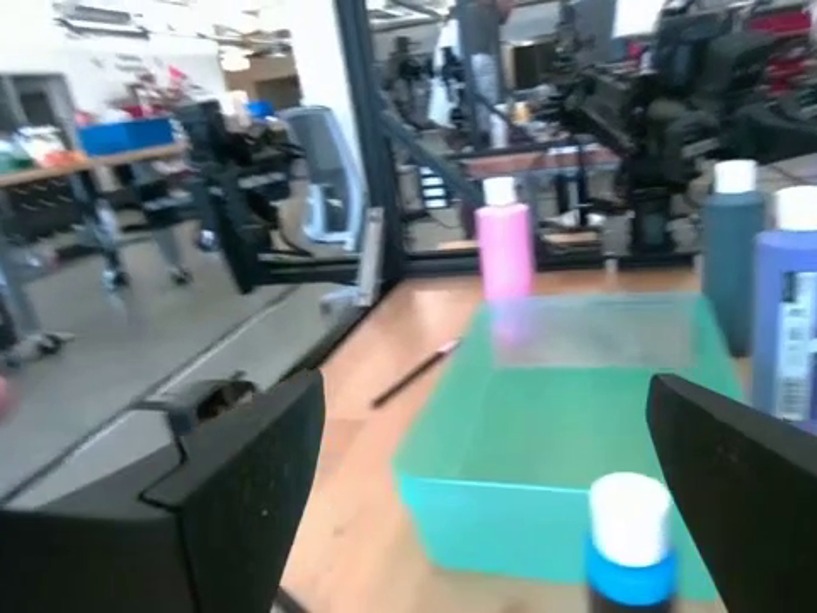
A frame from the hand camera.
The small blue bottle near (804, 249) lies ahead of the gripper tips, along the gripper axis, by 22cm.
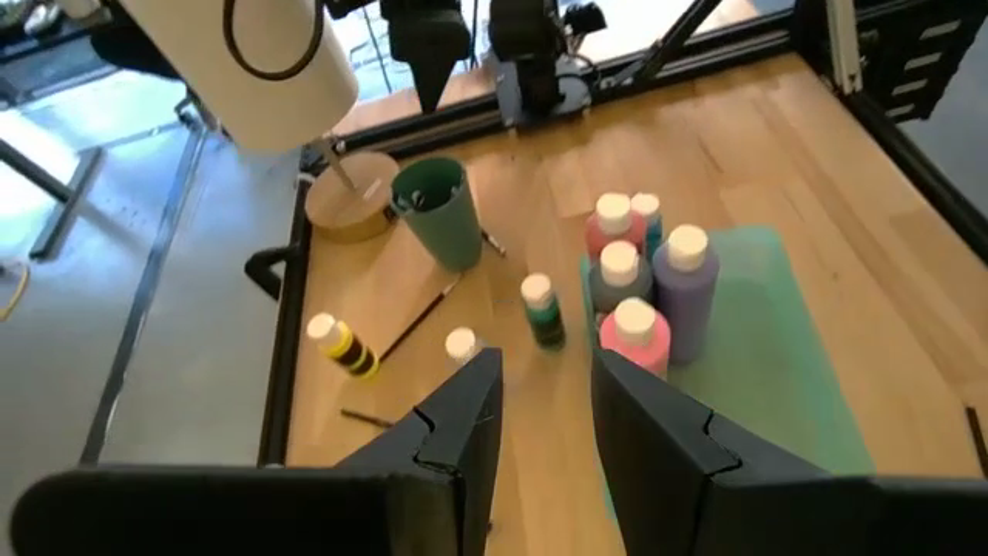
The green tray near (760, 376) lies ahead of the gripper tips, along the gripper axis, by 30cm.
